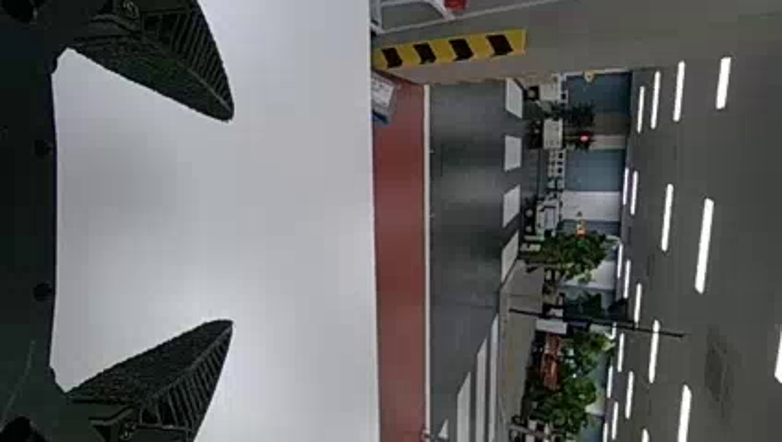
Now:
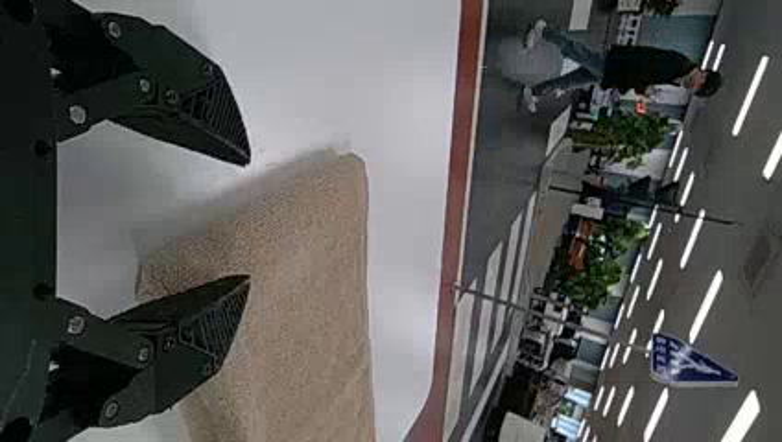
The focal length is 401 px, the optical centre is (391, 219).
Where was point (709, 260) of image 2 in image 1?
[673, 375]
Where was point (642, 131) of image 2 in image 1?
[586, 250]
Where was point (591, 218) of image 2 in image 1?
[556, 333]
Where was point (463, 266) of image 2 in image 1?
[431, 408]
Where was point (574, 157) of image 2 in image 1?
[529, 277]
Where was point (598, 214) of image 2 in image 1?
[562, 329]
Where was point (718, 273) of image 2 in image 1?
[685, 387]
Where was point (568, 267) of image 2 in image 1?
[543, 389]
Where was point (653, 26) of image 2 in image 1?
[577, 157]
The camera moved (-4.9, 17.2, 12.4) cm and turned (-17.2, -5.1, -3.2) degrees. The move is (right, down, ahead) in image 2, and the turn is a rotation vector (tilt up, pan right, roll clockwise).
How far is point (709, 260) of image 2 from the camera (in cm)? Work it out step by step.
Same point in image 1: (673, 375)
Lens distortion: small
Corrected for the turn = (673, 375) rotated by (17.2, 5.1, 3.2) degrees = (700, 269)
Disparity in x = 700 - 709 = -9 px, too small to triangulate
Estimated depth ≈ 640.6 cm
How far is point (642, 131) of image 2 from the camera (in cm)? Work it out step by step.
Same point in image 1: (586, 250)
Lens distortion: small
Corrected for the turn = (586, 250) rotated by (17.2, 5.1, 3.2) degrees = (638, 139)
Disparity in y = 139 - 131 = 8 px, too small to triangulate
Estimated depth ≈ 820.6 cm
